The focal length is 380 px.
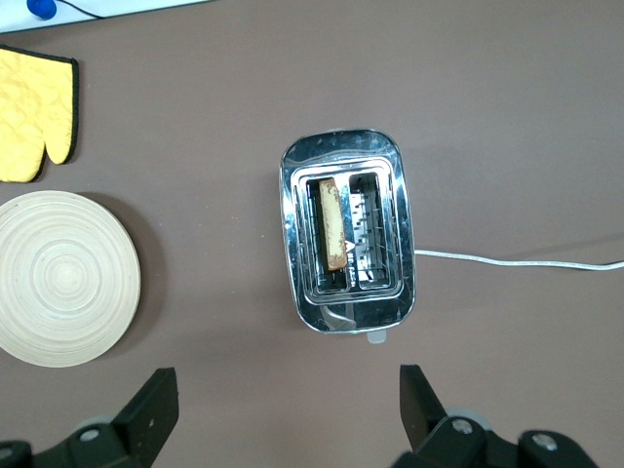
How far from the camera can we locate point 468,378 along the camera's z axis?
2.066 feet

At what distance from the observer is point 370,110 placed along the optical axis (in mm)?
623

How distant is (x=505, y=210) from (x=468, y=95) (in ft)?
0.648

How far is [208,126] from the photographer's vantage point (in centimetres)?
64.3

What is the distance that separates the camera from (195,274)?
65.6 cm

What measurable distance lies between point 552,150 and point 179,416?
2.555 ft

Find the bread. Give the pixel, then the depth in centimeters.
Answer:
(331, 222), 44.8 centimeters

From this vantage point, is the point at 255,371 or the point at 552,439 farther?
the point at 255,371

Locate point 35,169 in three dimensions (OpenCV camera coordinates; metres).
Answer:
(-0.490, -0.117, 0.656)

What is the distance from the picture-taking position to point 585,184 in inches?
23.78

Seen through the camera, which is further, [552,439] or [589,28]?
[589,28]

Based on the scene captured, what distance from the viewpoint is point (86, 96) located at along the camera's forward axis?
2.150 feet

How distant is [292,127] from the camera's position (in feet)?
2.077

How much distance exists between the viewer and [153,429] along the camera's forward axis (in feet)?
0.414

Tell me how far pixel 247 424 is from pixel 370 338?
308mm

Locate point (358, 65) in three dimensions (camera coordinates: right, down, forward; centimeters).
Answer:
(7.3, -28.1, 62.1)

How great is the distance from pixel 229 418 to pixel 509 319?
20.02 inches
